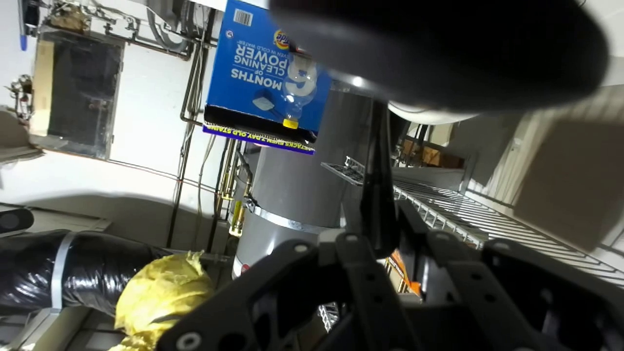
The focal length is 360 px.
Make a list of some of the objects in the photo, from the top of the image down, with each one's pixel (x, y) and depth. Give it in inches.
metal pipe: [199, 57], 90.3 in
clear plastic bottle: [299, 85], 35.6 in
blue detergent box: [261, 91], 35.1 in
metal pipe: [196, 100], 92.3 in
metal pipe: [224, 190], 93.6 in
metal pipe: [228, 195], 92.3 in
gray water heater: [298, 197], 54.1 in
metal pipe: [218, 200], 96.1 in
white wire shelf: [476, 223], 27.7 in
metal pipe: [236, 229], 67.3 in
metal pipe: [219, 260], 93.1 in
black duct: [98, 266], 69.3 in
yellow insulation: [168, 287], 68.6 in

